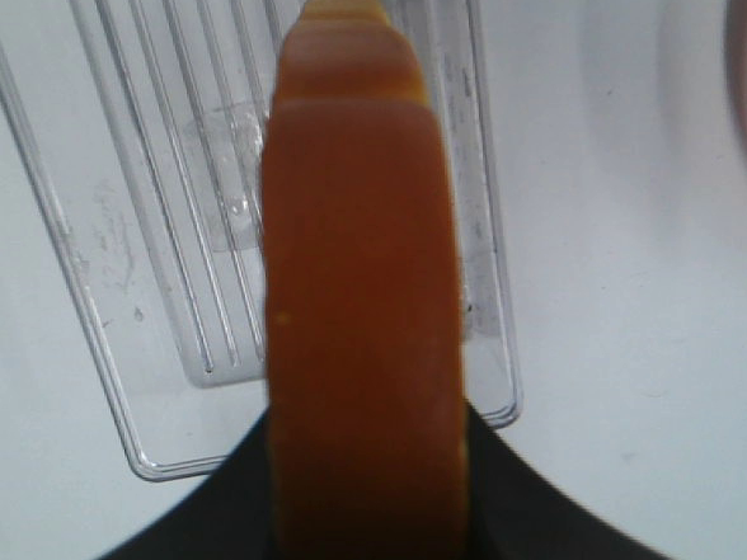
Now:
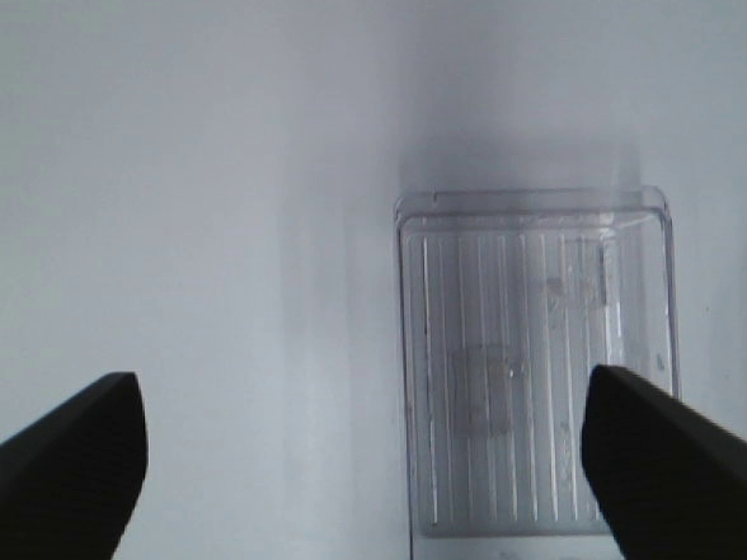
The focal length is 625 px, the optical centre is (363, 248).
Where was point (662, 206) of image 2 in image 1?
out of view
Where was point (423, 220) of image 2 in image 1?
out of view
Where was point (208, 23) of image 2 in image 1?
out of view
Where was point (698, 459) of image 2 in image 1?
on the gripper
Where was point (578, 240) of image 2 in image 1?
out of view
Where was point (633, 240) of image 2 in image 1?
out of view
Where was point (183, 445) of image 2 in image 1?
out of view
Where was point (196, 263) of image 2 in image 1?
out of view
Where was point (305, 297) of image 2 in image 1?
out of view
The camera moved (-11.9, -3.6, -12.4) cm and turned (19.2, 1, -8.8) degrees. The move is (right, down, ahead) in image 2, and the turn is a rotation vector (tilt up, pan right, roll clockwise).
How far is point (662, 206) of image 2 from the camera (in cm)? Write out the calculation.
Match in image 1: out of view, so can't triangulate
Depth by eye ≈ 35.5 cm
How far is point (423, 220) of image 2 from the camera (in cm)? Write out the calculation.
Match in image 1: out of view, so can't triangulate
Depth by eye ≈ 35.7 cm
